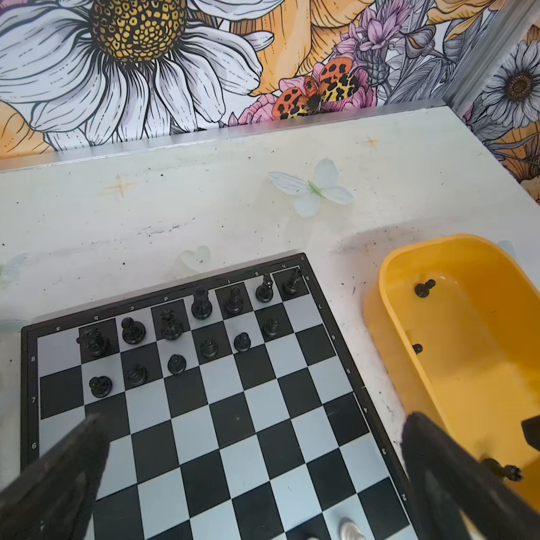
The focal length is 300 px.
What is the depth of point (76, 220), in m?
0.350
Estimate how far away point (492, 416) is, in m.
0.298
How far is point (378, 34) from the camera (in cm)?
44.7
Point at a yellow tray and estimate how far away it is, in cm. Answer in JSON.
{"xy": [500, 366], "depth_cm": 32.5}
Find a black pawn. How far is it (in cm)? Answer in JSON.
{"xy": [101, 383], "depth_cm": 24.4}
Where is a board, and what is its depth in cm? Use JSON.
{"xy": [251, 448], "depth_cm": 24.8}
